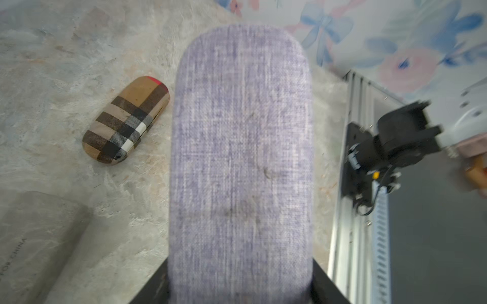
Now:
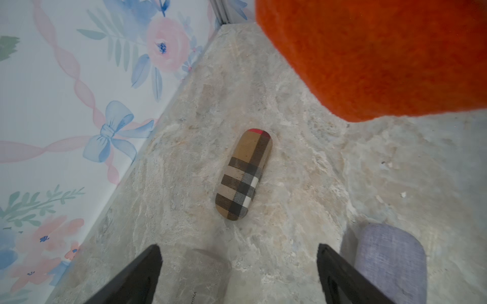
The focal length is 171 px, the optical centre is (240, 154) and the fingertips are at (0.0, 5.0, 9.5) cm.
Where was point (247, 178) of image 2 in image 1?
[133, 122]
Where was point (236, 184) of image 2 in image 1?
[117, 124]
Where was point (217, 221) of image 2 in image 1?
[81, 166]
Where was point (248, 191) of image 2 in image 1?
[131, 135]
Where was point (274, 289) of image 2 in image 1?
[142, 230]
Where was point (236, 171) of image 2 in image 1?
[120, 111]
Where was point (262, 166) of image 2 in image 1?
[153, 115]
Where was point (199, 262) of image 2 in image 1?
[40, 204]
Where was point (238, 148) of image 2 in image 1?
[128, 89]
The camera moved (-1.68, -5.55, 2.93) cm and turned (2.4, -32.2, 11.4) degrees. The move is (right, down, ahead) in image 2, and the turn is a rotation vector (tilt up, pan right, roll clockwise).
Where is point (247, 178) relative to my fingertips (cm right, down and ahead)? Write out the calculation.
In image 1: (133, 122)
Lens distortion: small, but non-square pixels can throw off triangulation
Depth by eye ≈ 28.8 cm
Right of the camera ≈ 1.3 cm
Down from the camera ≈ 3.8 cm
Offset = (right, down, depth) - fingertips = (1.3, 3.8, 28.8) - (0.0, 5.0, 9.5) = (1.3, -1.2, 19.3) cm
Between the fingers? no
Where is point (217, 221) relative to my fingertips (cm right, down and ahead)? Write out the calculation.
In image 1: (81, 166)
Lens distortion: small, but non-square pixels can throw off triangulation
Depth by eye ≈ 31.1 cm
Right of the camera ≈ -4.2 cm
Down from the camera ≈ 11.4 cm
Offset = (right, down, depth) - fingertips = (-4.2, 11.4, 31.1) - (0.0, 5.0, 9.5) = (-4.2, 6.4, 21.6) cm
Between the fingers? no
